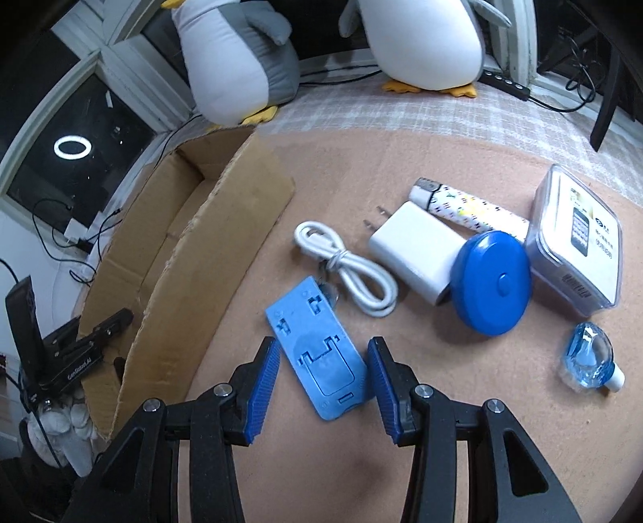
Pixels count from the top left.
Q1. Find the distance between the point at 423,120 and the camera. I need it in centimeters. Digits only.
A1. 18.0

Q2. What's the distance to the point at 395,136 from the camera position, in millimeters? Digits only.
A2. 181

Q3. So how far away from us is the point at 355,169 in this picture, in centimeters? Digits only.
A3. 18.1

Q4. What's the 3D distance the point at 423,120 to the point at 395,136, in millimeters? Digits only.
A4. 38

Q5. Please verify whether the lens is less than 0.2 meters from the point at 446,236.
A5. Yes

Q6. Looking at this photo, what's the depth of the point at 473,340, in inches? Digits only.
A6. 4.3

